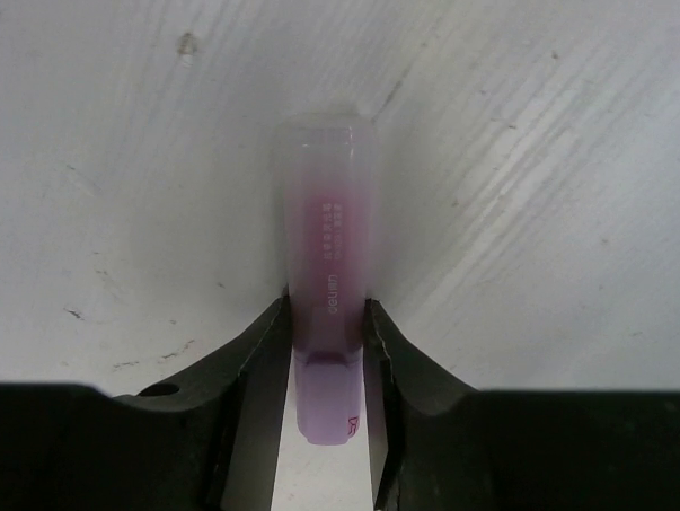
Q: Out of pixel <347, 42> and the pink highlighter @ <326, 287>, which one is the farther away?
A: the pink highlighter @ <326, 287>
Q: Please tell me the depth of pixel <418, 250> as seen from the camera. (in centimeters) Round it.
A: 14 centimeters
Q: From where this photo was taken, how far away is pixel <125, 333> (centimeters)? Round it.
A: 16 centimeters
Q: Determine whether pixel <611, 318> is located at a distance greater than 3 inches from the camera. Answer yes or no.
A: yes
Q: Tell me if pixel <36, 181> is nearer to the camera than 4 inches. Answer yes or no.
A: no
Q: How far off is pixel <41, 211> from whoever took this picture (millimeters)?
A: 133 millimeters
